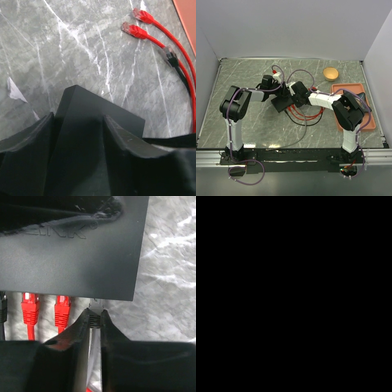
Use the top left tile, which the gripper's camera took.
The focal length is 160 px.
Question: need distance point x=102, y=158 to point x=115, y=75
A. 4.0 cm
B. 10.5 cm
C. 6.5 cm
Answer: B

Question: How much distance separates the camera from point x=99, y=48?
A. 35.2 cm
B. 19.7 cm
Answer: B

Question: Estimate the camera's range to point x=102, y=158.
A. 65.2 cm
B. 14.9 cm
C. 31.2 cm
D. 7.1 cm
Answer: B

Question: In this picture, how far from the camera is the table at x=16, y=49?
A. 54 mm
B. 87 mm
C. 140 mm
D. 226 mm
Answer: C

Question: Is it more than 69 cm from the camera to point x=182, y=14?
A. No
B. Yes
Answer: A

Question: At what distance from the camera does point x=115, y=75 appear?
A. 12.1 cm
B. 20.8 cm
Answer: B

